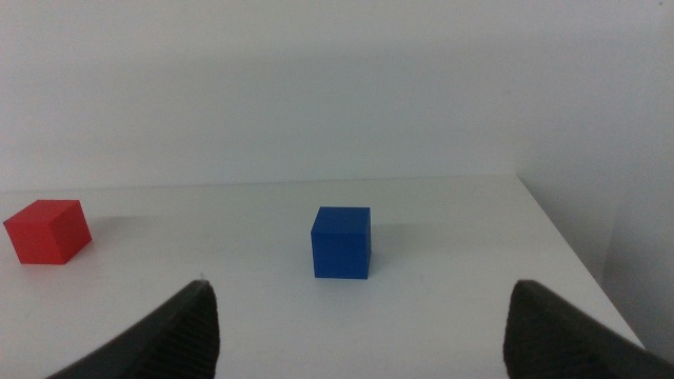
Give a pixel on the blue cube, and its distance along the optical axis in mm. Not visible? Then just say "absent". (341, 241), 426 mm
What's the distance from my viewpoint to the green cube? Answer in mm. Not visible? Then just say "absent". absent
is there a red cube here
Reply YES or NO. YES.
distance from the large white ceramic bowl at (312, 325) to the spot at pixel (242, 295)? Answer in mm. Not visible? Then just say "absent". absent
